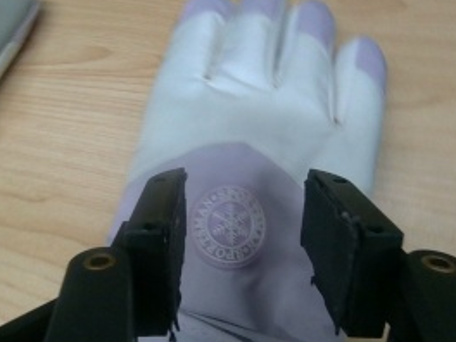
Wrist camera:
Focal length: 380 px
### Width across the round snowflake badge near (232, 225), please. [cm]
2.5

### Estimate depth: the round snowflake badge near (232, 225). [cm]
13.1

